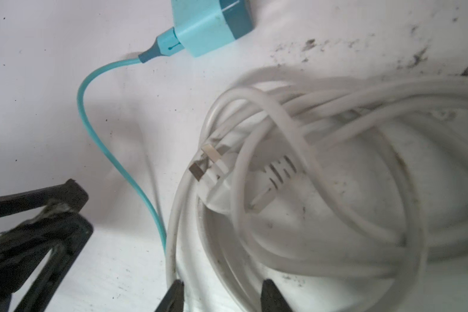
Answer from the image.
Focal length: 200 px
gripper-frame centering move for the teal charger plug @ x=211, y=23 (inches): 0.2 to the left, 4.3 up
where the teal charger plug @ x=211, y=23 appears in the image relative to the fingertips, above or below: above
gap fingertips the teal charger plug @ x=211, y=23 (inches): 5.4
